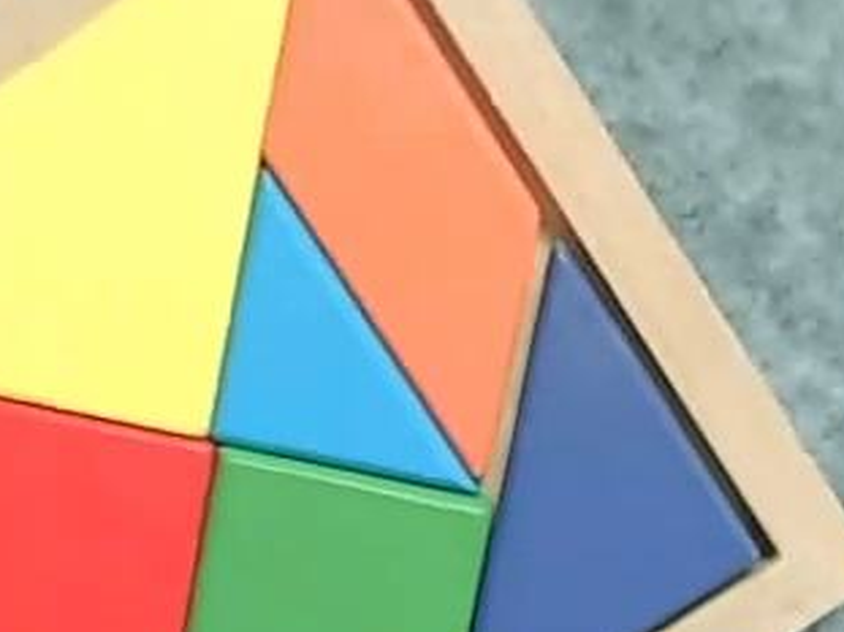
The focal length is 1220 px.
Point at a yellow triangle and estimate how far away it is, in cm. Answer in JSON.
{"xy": [42, 253], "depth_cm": 14.7}
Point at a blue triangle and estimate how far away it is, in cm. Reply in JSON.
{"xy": [313, 389], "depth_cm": 15.1}
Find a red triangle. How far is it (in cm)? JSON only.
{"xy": [17, 543], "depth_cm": 15.2}
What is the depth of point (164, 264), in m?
0.15
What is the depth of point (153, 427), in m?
0.15
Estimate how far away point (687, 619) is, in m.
0.16
